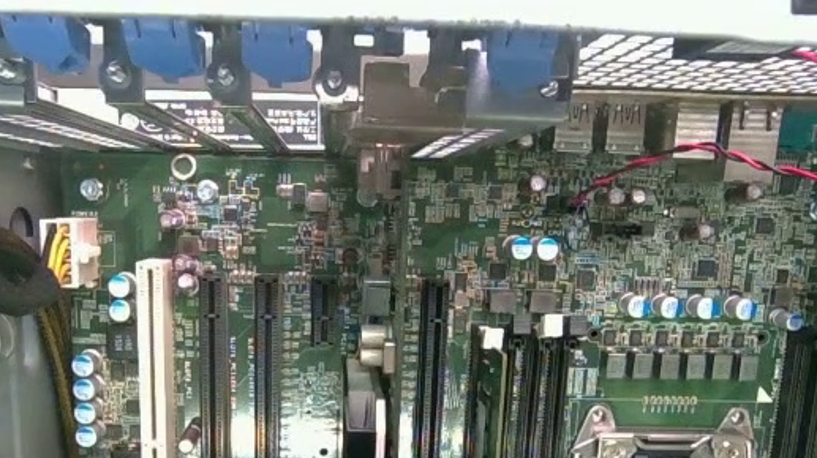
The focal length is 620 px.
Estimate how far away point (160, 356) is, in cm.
22.1
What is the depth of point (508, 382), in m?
0.24
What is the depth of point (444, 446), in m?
0.24
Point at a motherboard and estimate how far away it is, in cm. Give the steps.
Location: (555, 367)
Edge pixels: (77, 358), (779, 390)
Span in the image = √((779 - 77)² + (390 - 358)²) = 703 px
Real span ≈ 26.9 cm
Depth = focal length × real span / span in the image = 620 × 26.9 / 703 = 23.7 cm
